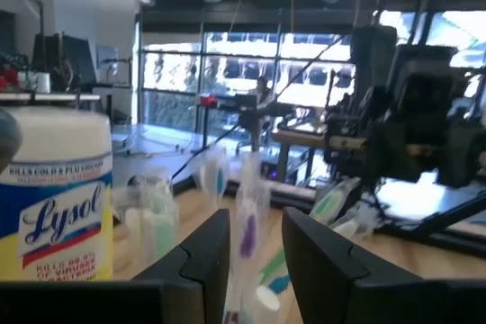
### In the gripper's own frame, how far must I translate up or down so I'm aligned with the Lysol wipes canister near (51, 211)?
down: 0.063m

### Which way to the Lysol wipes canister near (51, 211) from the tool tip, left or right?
left

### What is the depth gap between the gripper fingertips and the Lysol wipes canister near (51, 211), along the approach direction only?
roughly 0.115m

